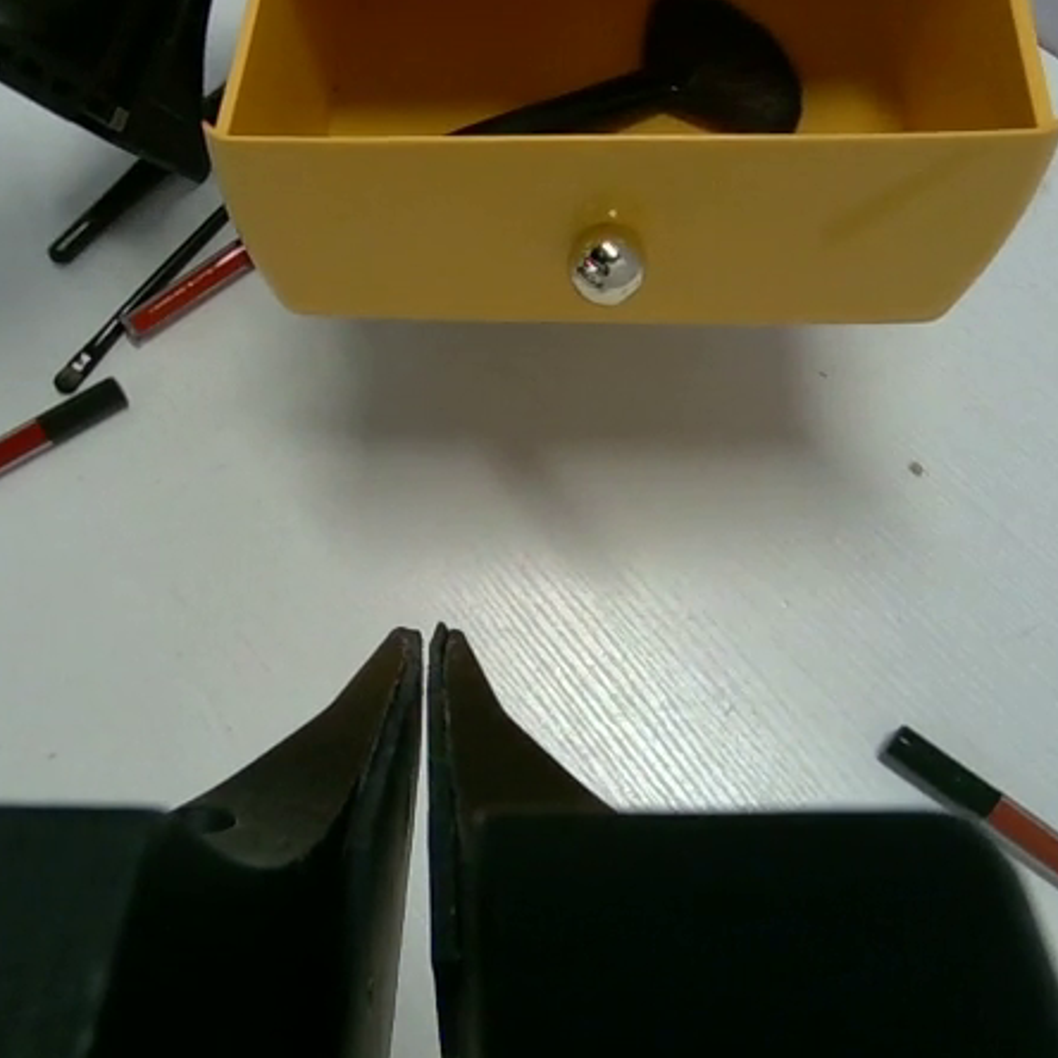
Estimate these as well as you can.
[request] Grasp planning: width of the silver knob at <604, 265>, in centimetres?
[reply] 2.0 cm
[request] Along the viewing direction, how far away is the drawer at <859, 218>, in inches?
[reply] 10.0 in
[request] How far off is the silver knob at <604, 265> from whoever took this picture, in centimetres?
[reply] 26.4 cm
